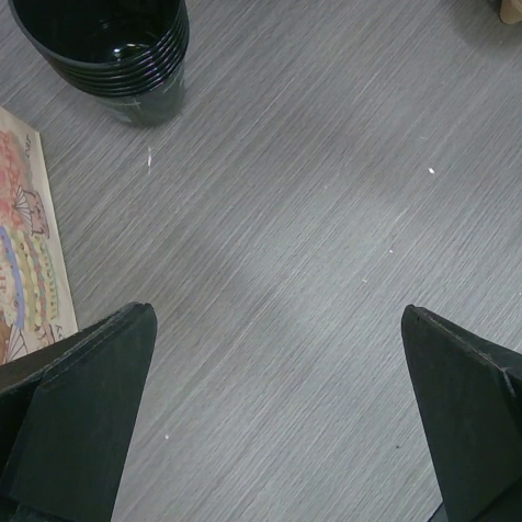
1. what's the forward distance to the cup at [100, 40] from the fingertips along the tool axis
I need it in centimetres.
23.7cm
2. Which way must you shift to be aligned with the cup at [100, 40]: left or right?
left
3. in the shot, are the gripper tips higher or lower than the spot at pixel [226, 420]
higher
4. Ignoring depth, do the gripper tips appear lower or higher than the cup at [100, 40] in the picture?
lower
